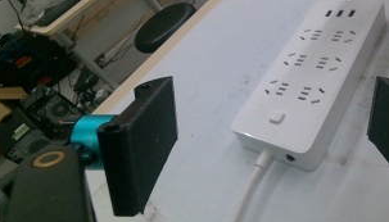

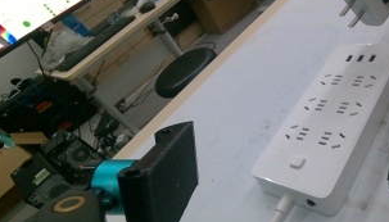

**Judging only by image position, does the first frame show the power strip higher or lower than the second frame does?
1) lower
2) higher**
2) higher

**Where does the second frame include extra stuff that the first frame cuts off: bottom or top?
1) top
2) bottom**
1) top

